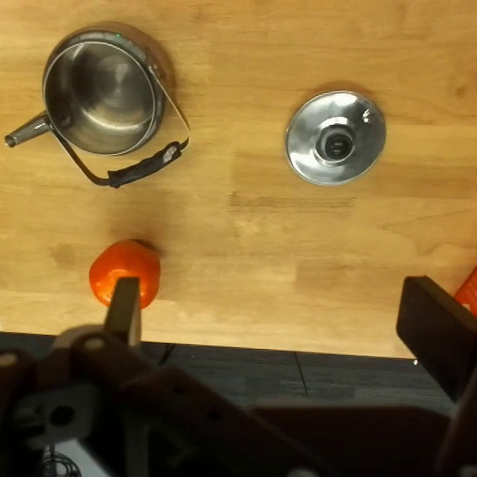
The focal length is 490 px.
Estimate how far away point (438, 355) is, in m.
0.138
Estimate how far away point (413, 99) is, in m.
0.459
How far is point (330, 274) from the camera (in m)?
0.573
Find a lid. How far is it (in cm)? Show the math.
Location: (336, 126)
Endpoints: (285, 138), (385, 138)
Apparent size = 385 - 285 = 100 px
Actual size ≈ 9.4 cm
Depth = focal length * actual size / apparent size = 490 * 9.4 / 100 = 46.1 cm
